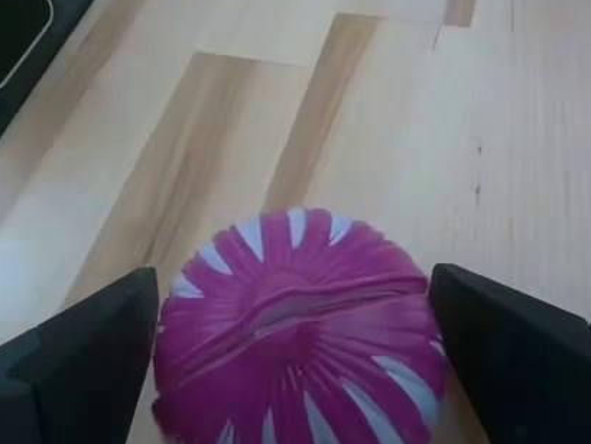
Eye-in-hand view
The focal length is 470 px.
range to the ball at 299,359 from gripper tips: 0.026 metres
